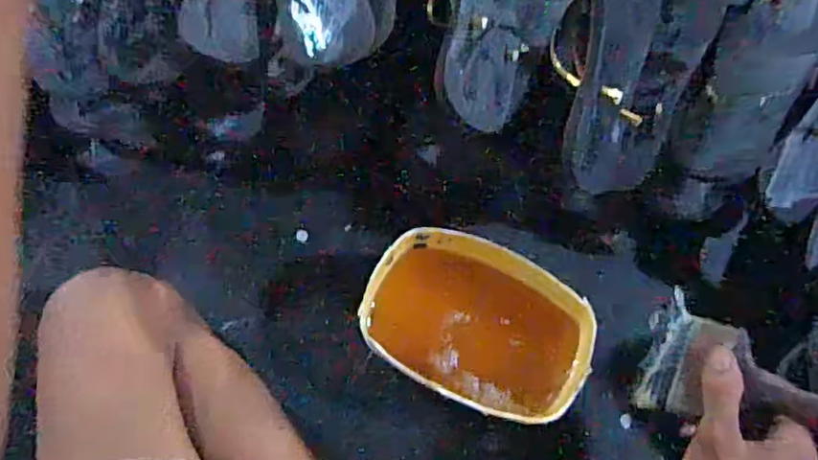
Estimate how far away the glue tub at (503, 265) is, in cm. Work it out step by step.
Edge pixels: (373, 270), (588, 378)
Actual size ≈ 21.0 cm
Size in pixels = sqrt((588 - 373)^2 + (378 - 270)^2) = 241 px
Focal length ≈ 630 px
Depth = focal length * actual size / size in pixels = 630 * 21.0 / 241 = 54.9 cm
